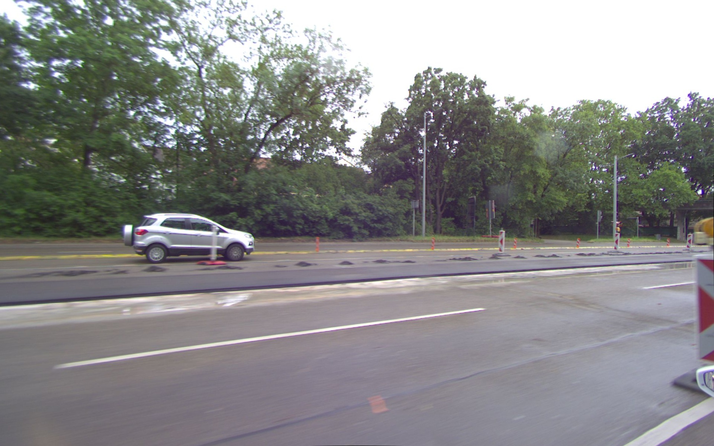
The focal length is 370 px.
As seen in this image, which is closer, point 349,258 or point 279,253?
point 349,258

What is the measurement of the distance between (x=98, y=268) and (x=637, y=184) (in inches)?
2603

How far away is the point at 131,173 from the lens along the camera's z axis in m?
25.0

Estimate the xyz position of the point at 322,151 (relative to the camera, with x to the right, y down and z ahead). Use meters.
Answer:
(-3.72, -7.19, 36.85)

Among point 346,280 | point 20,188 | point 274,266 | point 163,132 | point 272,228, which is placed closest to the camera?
point 346,280

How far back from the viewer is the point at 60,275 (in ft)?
28.6

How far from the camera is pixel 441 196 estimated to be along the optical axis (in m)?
38.7

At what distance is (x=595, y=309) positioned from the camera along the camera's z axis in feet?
21.8

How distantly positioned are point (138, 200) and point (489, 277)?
20.0m

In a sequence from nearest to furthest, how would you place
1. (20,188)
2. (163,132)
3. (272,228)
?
(20,188), (272,228), (163,132)

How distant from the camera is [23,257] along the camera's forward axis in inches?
474

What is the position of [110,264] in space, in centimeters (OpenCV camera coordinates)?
(-749, 113, 1100)

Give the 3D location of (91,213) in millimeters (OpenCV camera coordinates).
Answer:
(-14488, -623, 19787)

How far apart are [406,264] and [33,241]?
18003mm

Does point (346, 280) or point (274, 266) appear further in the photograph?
point (274, 266)

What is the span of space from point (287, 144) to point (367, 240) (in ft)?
47.2

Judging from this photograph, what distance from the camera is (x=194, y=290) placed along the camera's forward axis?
7935 millimetres

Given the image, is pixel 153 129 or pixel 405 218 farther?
pixel 405 218

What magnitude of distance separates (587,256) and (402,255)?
9416 mm

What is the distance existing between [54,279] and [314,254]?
8888mm

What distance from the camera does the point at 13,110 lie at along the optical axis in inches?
769

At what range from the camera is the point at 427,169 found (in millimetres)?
36752

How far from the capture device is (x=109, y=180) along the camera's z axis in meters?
20.5
